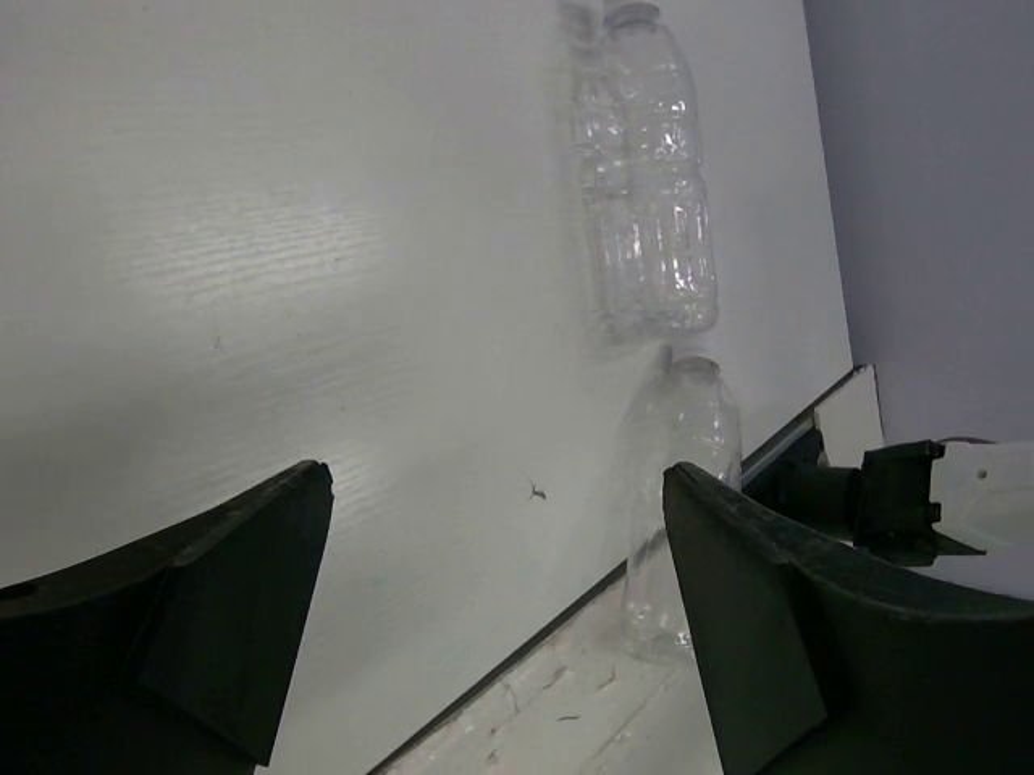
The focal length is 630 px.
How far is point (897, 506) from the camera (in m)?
0.456
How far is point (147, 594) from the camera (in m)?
0.076
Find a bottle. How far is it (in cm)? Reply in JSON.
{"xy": [658, 286], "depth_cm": 36.4}
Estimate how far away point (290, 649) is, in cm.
12.2
